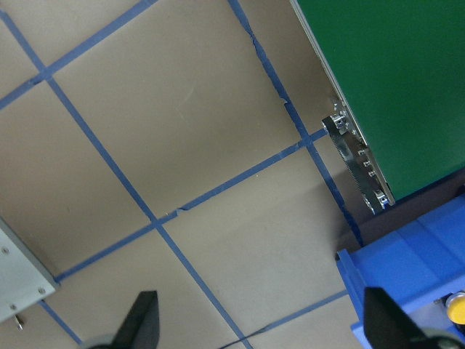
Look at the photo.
The yellow button — depth? Tell me briefly. -> Somewhere near 428 mm.
What left/right and up/down correction puts the yellow button dead ahead of the jaws? Tell me briefly. -> It needs 268 mm right and 145 mm down.
